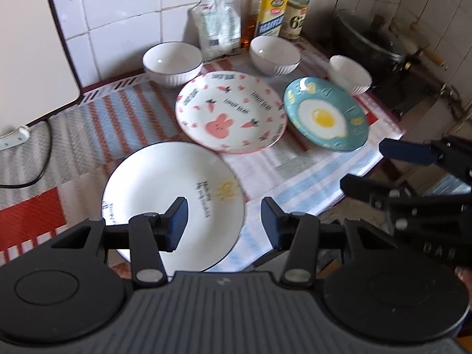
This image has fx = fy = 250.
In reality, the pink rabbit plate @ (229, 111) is 199 millimetres wide.
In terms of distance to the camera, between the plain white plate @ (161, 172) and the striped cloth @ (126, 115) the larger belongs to the striped cloth.
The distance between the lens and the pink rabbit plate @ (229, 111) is 474 millimetres.
